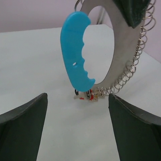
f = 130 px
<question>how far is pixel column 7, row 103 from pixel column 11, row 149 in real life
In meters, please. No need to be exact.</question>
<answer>roughly 0.27 m</answer>
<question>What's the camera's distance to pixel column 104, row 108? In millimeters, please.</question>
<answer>roughly 358 mm</answer>
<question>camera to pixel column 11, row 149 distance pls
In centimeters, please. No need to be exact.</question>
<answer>roughly 7 cm</answer>
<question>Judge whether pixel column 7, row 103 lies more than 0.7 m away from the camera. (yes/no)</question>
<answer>no</answer>
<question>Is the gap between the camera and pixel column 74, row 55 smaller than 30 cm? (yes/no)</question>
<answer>yes</answer>
